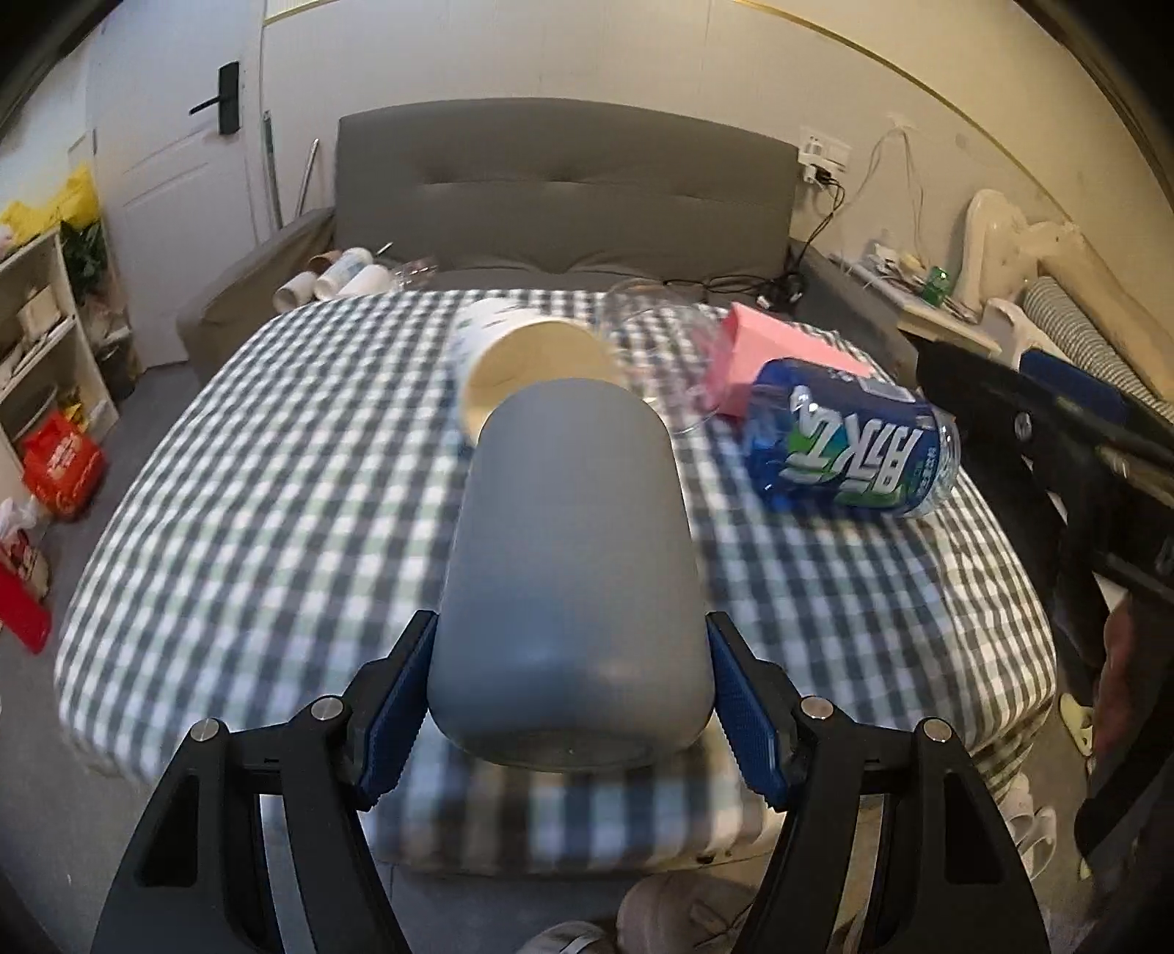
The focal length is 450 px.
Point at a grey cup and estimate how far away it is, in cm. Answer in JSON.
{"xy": [569, 558], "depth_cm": 9.2}
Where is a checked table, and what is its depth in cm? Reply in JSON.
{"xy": [243, 514], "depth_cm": 17.7}
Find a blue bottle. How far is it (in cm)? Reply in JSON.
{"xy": [852, 448], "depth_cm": 17.0}
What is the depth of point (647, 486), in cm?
11.3
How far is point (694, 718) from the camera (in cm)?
8.3
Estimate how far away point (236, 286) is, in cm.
61.7
